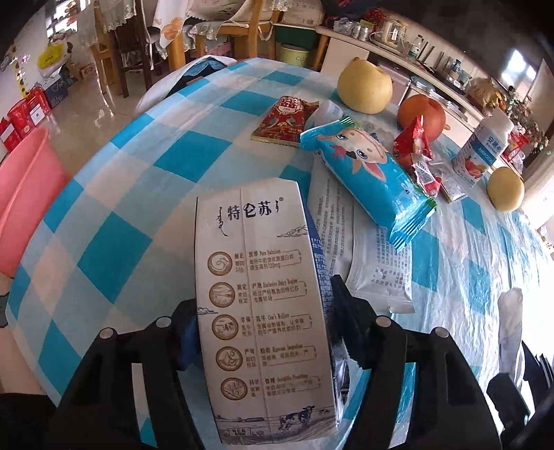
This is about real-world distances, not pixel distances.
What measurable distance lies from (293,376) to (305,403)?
13 mm

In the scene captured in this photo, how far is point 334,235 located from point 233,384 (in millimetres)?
102

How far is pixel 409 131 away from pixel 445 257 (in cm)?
13.7

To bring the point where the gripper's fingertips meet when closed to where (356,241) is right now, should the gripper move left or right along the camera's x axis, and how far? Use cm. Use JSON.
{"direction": "right", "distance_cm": 5.4}

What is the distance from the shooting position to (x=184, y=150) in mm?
181

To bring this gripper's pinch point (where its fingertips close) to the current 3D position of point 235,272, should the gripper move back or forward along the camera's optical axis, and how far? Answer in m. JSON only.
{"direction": "back", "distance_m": 0.040}

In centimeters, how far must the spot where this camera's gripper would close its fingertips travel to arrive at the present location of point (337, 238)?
4.9

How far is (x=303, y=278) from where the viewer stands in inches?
3.46

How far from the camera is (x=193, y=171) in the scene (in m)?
0.170

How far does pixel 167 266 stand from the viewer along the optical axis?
0.129 metres

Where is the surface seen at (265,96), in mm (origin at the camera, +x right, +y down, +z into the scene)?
(-12, -174, 246)

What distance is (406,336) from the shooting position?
6.1cm

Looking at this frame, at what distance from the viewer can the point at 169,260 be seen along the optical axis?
131 millimetres

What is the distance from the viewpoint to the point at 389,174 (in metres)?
0.136

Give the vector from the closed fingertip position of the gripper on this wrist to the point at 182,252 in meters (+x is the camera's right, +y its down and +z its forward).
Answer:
(-0.062, -0.017, 0.004)

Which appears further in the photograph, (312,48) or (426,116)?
(312,48)

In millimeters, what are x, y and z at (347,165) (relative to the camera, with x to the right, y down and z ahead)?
(50, -41, 134)

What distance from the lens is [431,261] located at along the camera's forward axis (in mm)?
153

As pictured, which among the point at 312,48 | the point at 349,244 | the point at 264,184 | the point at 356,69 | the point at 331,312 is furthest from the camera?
the point at 312,48

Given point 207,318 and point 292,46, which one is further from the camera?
point 292,46

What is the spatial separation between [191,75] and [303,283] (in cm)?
36.2

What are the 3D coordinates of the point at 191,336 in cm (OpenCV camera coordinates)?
(-3.4, 4.6, 7.5)

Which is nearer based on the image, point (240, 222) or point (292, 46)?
point (240, 222)

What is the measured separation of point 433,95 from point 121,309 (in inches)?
61.86

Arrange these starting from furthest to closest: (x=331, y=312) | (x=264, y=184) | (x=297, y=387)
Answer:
1. (x=264, y=184)
2. (x=331, y=312)
3. (x=297, y=387)

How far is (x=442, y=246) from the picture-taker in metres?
0.162

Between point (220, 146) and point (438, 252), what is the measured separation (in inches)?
9.20
